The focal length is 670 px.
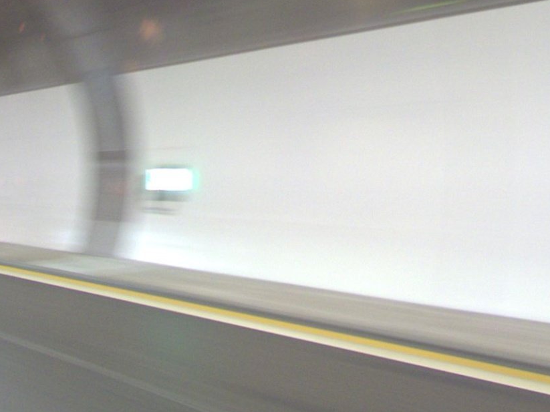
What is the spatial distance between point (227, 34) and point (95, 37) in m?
3.14

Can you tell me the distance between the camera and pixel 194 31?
31.0 ft

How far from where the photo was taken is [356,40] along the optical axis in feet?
25.1

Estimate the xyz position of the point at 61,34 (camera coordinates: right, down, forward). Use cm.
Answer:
(-365, -287, 1152)

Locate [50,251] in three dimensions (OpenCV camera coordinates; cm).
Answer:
(-417, 81, 1282)

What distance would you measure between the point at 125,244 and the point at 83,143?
236 cm

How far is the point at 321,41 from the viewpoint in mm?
7980

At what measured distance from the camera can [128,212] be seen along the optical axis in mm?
11402

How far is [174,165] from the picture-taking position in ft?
34.4

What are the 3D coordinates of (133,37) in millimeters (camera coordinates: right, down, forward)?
(-2184, -2563, 10376)

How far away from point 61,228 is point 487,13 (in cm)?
907

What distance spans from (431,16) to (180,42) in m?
4.16

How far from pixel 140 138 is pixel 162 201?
45.2 inches

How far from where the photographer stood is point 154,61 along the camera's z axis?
10295 mm

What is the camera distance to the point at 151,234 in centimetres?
1078

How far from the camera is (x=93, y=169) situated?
12.2 m

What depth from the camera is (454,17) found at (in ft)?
22.1
